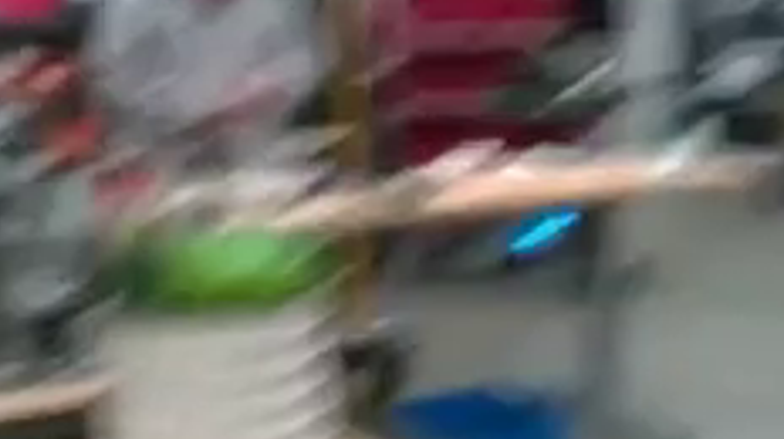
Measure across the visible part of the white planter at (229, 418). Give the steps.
Real span ≈ 13.4 cm
Opposite edges: (110, 429), (342, 408)
Apparent span = √((342 - 110)² + (429 - 408)²) = 233 px
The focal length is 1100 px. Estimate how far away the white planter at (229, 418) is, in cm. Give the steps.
Depth = focal length · real span / apparent span = 1100 · 13.4 / 233 = 63.3 cm
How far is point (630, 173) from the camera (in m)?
2.78
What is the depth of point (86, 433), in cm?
75.9
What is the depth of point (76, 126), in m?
2.21
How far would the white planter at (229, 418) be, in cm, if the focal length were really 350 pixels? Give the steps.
Depth = focal length · real span / apparent span = 350 · 13.4 / 233 = 20.1 cm
